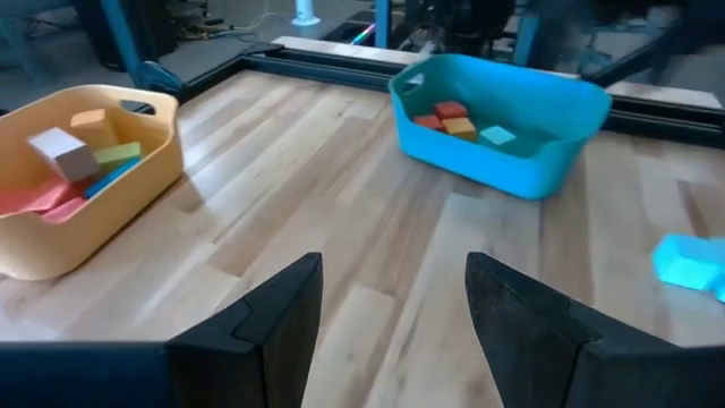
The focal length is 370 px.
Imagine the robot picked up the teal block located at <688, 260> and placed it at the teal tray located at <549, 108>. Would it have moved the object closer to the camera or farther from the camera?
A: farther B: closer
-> A
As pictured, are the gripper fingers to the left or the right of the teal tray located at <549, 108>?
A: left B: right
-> A
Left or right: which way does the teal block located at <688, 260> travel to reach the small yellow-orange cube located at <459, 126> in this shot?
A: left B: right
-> A
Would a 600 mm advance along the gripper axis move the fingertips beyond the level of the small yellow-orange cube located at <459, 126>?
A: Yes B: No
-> A
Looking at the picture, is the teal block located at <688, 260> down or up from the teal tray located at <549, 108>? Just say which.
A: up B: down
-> B
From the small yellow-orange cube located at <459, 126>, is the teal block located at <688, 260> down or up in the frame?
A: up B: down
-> B
